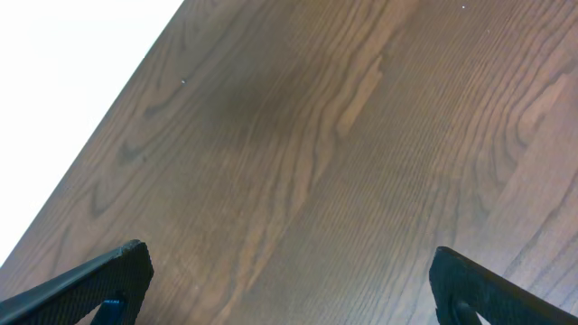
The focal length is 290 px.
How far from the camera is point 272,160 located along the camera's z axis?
0.390 m

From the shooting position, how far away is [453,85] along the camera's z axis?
1.157 ft

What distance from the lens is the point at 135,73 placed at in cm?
48.3

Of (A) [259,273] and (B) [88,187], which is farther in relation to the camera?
(B) [88,187]

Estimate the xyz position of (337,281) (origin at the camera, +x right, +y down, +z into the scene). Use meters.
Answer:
(0.059, 0.139, 0.338)

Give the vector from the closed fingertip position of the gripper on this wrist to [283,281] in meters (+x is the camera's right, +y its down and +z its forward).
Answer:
(-0.004, 0.110, 0.258)

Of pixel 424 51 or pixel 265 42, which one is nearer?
pixel 424 51

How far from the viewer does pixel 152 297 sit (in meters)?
0.390

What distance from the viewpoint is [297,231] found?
1.186 feet

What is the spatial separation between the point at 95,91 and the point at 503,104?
21.69 inches

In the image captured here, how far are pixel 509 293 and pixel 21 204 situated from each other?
0.580m

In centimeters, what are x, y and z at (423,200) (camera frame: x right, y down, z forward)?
(15.6, 4.5, 33.4)

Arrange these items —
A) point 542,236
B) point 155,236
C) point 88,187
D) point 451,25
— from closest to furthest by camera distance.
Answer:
1. point 542,236
2. point 451,25
3. point 155,236
4. point 88,187

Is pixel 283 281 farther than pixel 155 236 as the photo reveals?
No

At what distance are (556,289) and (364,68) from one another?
314mm

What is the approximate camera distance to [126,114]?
0.469 meters

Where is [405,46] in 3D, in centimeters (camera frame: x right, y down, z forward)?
(15.5, -14.9, 37.8)

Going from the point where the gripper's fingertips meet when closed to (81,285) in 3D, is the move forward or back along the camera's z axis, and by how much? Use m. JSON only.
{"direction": "back", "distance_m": 0.029}

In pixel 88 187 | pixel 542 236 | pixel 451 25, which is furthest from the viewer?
pixel 88 187

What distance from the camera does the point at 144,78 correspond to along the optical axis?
47.6 cm

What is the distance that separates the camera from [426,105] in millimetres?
355

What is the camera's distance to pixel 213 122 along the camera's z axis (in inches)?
16.75

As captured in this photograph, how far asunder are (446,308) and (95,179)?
0.508 meters

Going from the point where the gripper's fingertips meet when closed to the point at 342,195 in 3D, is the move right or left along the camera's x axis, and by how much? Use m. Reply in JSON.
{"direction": "right", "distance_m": 0.069}

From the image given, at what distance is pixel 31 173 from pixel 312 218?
0.409 metres

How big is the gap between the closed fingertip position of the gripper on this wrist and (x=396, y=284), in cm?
27.6

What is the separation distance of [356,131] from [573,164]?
226 mm
